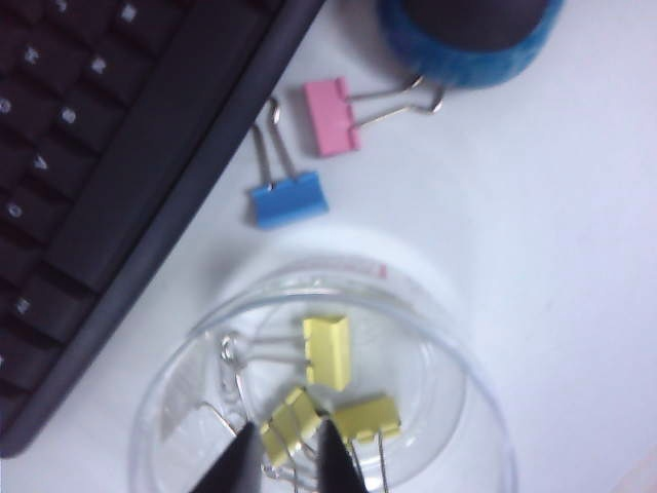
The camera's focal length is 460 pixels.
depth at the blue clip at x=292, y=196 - 0.165 m
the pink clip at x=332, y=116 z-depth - 0.161 m
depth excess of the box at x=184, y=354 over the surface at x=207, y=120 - 0.029 m
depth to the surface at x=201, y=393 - 0.180 m
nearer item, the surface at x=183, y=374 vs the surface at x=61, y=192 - the surface at x=61, y=192
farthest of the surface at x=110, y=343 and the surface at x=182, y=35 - the surface at x=110, y=343
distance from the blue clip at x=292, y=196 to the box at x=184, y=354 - 0.074 m
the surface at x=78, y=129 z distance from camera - 0.145 m
